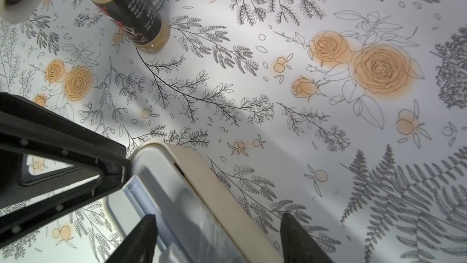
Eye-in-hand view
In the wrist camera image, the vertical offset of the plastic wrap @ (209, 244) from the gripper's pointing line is 0.9 cm down.
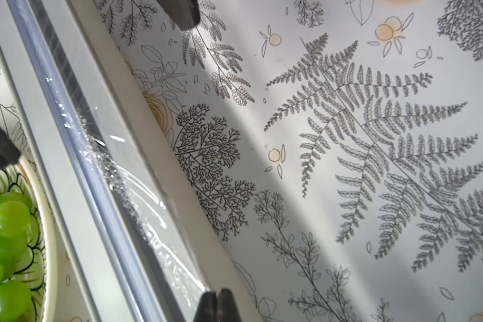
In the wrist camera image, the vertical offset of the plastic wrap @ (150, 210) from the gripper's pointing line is 0.3 cm up.
